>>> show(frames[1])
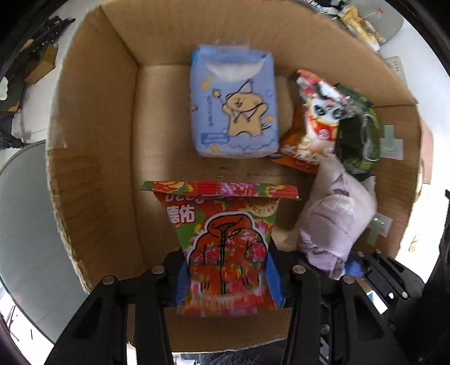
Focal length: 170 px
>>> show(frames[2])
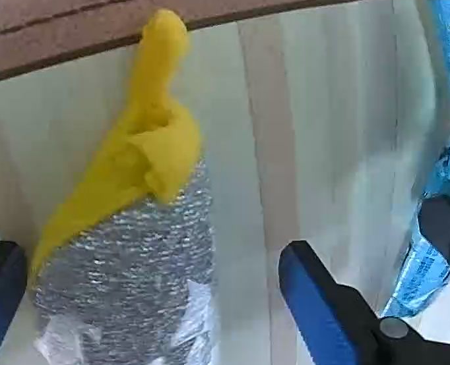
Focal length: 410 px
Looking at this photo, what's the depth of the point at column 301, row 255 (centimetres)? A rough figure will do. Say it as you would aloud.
eleven centimetres
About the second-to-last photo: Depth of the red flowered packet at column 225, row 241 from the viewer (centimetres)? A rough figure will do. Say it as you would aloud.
nine centimetres
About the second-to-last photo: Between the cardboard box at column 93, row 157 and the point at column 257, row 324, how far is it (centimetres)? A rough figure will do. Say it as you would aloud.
eighteen centimetres
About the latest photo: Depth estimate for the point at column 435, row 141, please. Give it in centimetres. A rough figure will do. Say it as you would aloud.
seventeen centimetres
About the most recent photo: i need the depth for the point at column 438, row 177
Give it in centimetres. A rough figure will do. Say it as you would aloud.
sixteen centimetres
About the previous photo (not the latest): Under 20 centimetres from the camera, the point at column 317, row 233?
yes
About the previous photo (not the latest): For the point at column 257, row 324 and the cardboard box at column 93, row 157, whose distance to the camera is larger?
the point at column 257, row 324
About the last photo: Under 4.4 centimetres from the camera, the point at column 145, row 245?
no
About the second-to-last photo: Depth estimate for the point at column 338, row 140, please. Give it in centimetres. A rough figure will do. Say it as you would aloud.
seventeen centimetres
